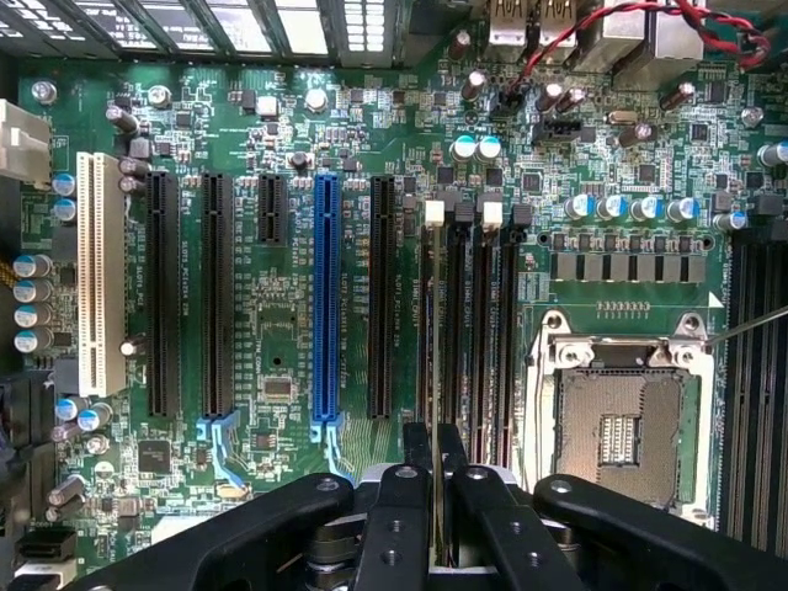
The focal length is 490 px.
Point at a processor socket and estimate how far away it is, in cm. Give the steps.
Position in the image: (621, 431)
Edge pixels: (516, 415), (712, 420)
Size in pixels = sqrt((712 - 516)**2 + (420 - 415)**2) = 196 px
Physical size ~ 8.1 cm
Distance from the camera = focal length * physical size / size in pixels = 490 * 8.1 / 196 = 20.2 cm
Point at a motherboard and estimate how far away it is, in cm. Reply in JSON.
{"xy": [271, 321], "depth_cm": 18.6}
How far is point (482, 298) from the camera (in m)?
0.19
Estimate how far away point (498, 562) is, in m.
0.08
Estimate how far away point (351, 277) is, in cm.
18.6
